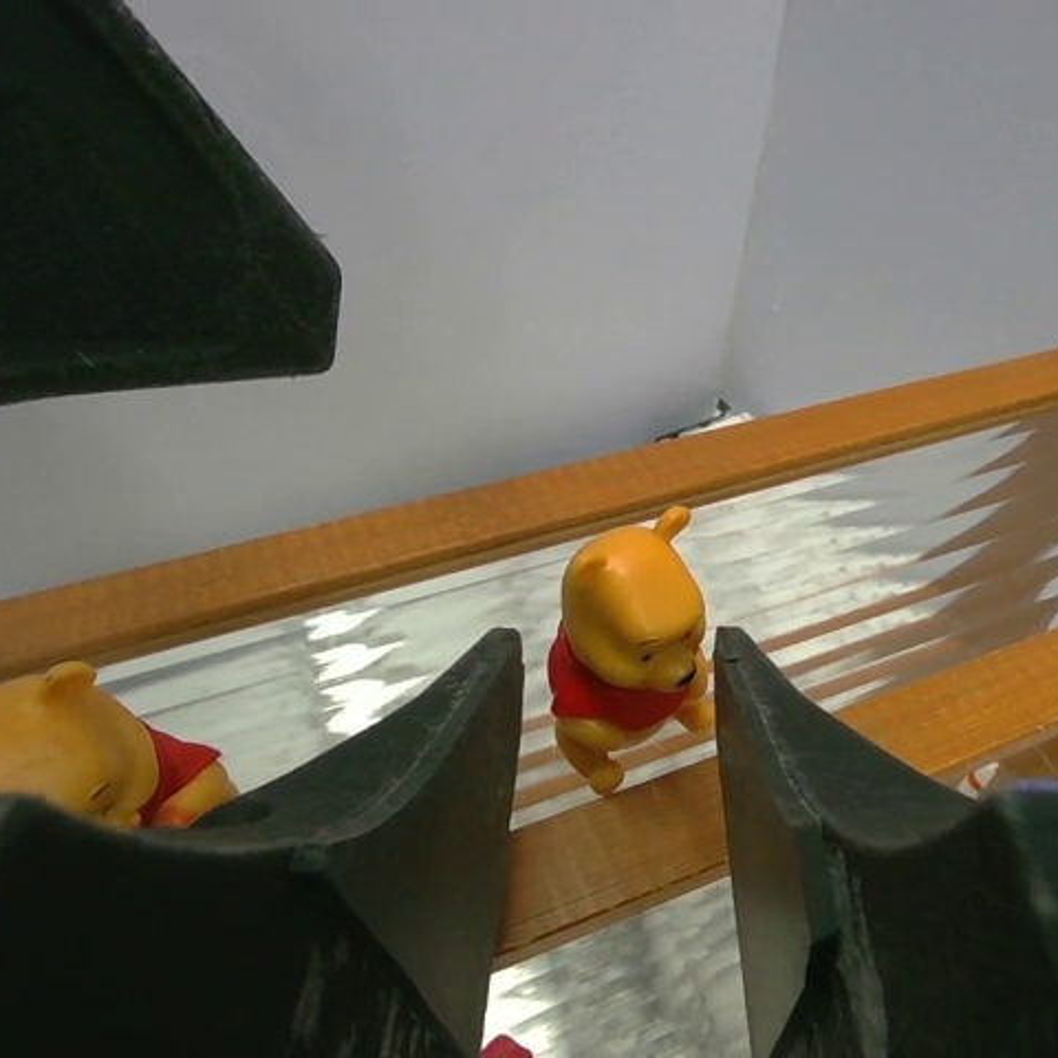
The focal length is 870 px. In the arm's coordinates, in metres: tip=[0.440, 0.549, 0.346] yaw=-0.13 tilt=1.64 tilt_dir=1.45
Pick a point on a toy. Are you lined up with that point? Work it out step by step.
Toy: at (45, 737)
Where the gripper would land if lowered straight down: (616, 648)
Error right in the picture ≈ -0.076 m
Error up in the picture ≈ -0.030 m
Picture right, in the arm's axes = (cos(yaw), sin(yaw)) = (cos(-0.13), sin(-0.13)) = (0.992, -0.130)
Picture up, in the arm's axes = (-sin(yaw), cos(yaw)) = (0.130, 0.992)
Move = error right × picture right + error up × picture up = -0.076 × (0.992, -0.130) + (-0.030) × (0.130, 0.992) = (-0.079, -0.020) m
New position = tip + move = (0.440, 0.549) + (-0.079, -0.020) = (0.361, 0.529) m
Length of the move = √((-0.079)² + (-0.020)²) = 0.081 m
Lined up (within 0.02 m)? 0.081 ≥ 0.02, so no
